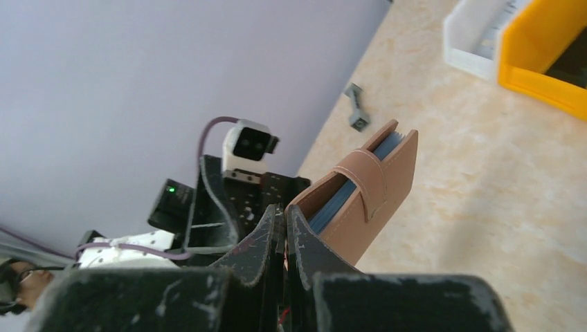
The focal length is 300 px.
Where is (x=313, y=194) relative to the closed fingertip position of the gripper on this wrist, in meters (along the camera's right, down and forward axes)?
(0.014, -0.007, 0.002)

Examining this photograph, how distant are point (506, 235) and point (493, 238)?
1.3 centimetres

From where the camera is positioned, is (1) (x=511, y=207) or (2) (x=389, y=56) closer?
(1) (x=511, y=207)

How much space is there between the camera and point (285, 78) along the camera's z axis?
79.7cm

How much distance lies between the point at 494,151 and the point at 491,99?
85mm

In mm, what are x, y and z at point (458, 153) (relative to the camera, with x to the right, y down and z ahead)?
(233, -21, 420)

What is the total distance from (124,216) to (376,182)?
30.40 inches

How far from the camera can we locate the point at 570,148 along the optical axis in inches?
12.19

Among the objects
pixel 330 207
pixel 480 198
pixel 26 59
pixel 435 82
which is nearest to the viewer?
pixel 330 207

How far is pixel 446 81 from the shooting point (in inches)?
19.68

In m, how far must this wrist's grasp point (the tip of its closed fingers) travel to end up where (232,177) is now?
0.20

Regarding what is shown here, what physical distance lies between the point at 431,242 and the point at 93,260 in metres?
0.51

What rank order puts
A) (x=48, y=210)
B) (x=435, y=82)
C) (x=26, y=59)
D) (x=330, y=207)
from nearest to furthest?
(x=330, y=207)
(x=435, y=82)
(x=26, y=59)
(x=48, y=210)

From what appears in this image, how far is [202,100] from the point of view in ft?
2.44

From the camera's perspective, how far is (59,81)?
0.63 m

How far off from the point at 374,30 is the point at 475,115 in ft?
1.73

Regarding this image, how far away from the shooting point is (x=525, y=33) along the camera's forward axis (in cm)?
33.9

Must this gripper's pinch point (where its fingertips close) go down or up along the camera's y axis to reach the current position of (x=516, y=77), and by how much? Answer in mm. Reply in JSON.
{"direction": "up", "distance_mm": 127}

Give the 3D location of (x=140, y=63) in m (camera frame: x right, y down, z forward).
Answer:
(-0.349, -0.238, 0.675)

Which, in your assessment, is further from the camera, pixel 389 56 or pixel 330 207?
pixel 389 56

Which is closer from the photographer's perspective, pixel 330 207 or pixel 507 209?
pixel 330 207

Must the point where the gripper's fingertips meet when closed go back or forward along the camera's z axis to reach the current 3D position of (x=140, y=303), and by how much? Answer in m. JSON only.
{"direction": "back", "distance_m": 0.118}

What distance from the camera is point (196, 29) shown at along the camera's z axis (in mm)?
695

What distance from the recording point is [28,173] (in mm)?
662

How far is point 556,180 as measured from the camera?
1.012 feet

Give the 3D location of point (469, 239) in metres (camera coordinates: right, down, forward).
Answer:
(0.211, 0.086, 0.356)

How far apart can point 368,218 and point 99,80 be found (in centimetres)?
72.0
